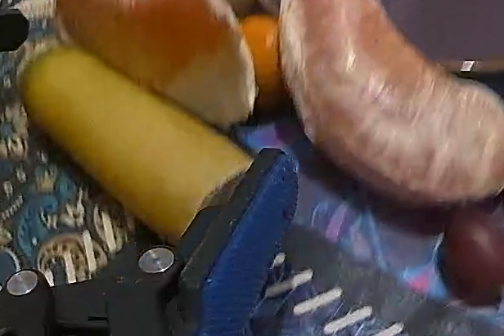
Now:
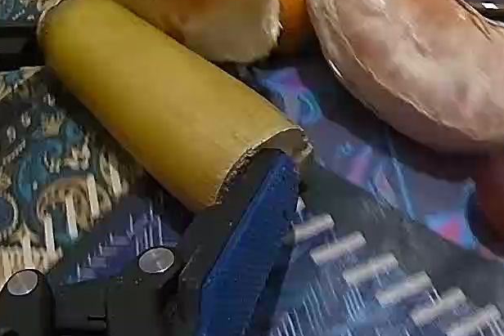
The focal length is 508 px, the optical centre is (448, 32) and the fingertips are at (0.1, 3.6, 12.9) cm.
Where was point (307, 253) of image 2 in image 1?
[289, 305]
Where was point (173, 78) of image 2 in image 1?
[158, 132]
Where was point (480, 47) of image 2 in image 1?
[447, 110]
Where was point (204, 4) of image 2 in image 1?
[184, 69]
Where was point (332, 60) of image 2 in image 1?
[306, 122]
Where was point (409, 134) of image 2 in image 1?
[381, 193]
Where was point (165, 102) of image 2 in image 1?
[153, 154]
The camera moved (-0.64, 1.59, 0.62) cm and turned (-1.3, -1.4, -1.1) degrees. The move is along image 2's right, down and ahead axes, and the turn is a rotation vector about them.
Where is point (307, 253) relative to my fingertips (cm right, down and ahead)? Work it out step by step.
Same point in image 1: (289, 305)
Lens distortion: too large to triangulate
Depth ~ 12.0 cm
Right of the camera ~ -3.7 cm
Down from the camera ~ 5.8 cm
Offset = (right, down, depth) - fingertips = (-3.7, 5.8, 12.0) - (0.1, 3.6, 12.9) = (-3.8, 2.2, -0.9) cm
Between the fingers? no
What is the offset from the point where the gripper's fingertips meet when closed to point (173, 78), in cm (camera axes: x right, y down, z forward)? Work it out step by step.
Same point in image 1: (158, 132)
Lens distortion: too large to triangulate
Depth ~ 12.3 cm
Right of the camera ~ -7.5 cm
Down from the camera ~ 1.2 cm
Offset = (right, down, depth) - fingertips = (-7.5, 1.2, 12.3) - (0.1, 3.6, 12.9) = (-7.6, -2.4, -0.6) cm
Between the fingers? no
